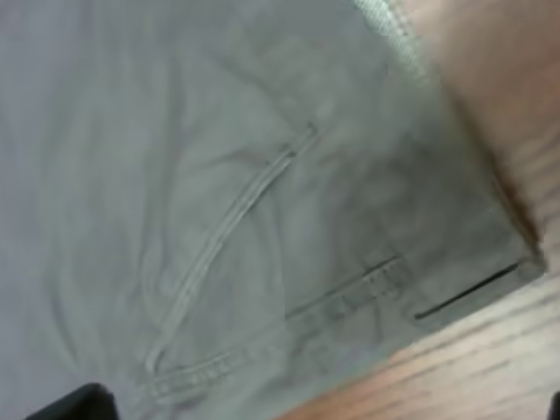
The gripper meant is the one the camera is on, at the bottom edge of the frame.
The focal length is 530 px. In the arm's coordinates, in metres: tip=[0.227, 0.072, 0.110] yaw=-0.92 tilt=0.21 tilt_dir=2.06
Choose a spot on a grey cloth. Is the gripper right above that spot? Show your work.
Grey cloth: pixel (159, 197)
Where the gripper would land: (397, 193)
Gap right in the picture ≈ -0.103 m
Gap up in the picture ≈ -0.010 m
Picture right, in the arm's axes = (cos(yaw), sin(yaw)) = (cos(-0.92), sin(-0.92)) = (0.606, -0.796)
Picture up, in the arm's axes = (-sin(yaw), cos(yaw)) = (0.796, 0.606)
Move = gap right * picture right + gap up * picture up = -0.103 * (0.606, -0.796) + (-0.010) * (0.796, 0.606) = (-0.070, 0.076) m
New position = tip + move = (0.227, 0.072) + (-0.070, 0.076) = (0.157, 0.148) m
Distance to move = sqrt((-0.070)^2 + 0.076^2) = 0.103 m
Lined up (within 0.02 m)? 0.103 >= 0.02, so no
